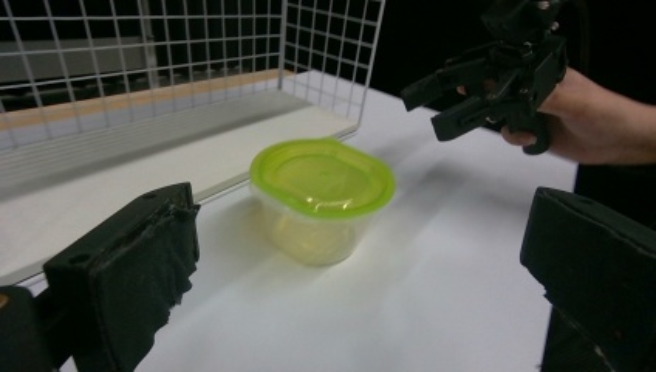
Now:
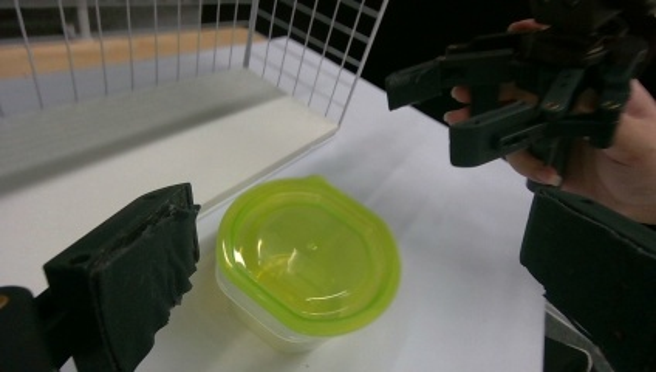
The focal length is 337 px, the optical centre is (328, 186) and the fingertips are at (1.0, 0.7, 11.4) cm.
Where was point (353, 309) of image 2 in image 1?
[355, 205]
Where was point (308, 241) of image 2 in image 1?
[322, 178]
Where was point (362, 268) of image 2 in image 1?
[363, 188]
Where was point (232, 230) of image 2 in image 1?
[260, 170]
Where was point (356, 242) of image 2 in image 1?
[359, 176]
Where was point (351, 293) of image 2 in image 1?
[353, 199]
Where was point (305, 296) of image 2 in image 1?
[317, 202]
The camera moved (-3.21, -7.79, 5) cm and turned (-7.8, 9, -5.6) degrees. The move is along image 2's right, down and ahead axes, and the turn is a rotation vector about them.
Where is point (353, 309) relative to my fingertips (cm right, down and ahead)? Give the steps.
Same point in image 1: (355, 205)
Lens distortion: small
With the camera's turn undone = (355, 205) rotated by (7.8, -9, 5.6) degrees = (302, 159)
Disparity in y = 159 - 309 = -150 px
Pixels from centre = 159 - 186 = -27 px
Depth = (focal length × move down - pixels from centre × move ahead) / disparity = (337 × (-7.79) - (-27) × 5) / (-150) = (-2625.23 - (-135)) / (-150) = -2490.23 / (-150) = 16.6 cm
Right of the camera = (x - centre x) × depth / focal length = (353 - 328) × 16.6 / 337 = 1.2 cm
Down from the camera = (y - centre y) × depth / focal length = (309 - 186) × 16.6 / 337 = 6.1 cm
From the fingertips = (right, down, depth) - fingertips = (1.2, 6.1, 16.6) - (1.0, 0.7, 11.4) = (0.2, 5.4, 5.2) cm
Would closing now pinch that exact spot? no
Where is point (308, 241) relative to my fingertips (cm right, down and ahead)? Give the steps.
Same point in image 1: (322, 178)
Lens distortion: small
With the camera's turn undone = (322, 178) rotated by (7.8, -9, 5.6) degrees = (271, 128)
Disparity in y = 128 - 241 = -113 px
Pixels from centre = 128 - 186 = -58 px
Depth = (focal length × move down - pixels from centre × move ahead) / disparity = (337 × (-7.79) - (-58) × 5) / (-113) = (-2625.23 - (-290)) / (-113) = -2335.23 / (-113) = 20.7 cm
Right of the camera = (x - centre x) × depth / focal length = (308 - 328) × 20.7 / 337 = -1.2 cm
Down from the camera = (y - centre y) × depth / focal length = (241 - 186) × 20.7 / 337 = 3.4 cm
From the fingertips = (right, down, depth) - fingertips = (-1.2, 3.4, 20.7) - (1.0, 0.7, 11.4) = (-2.2, 2.7, 9.3) cm
Would closing now pinch that exact spot? no
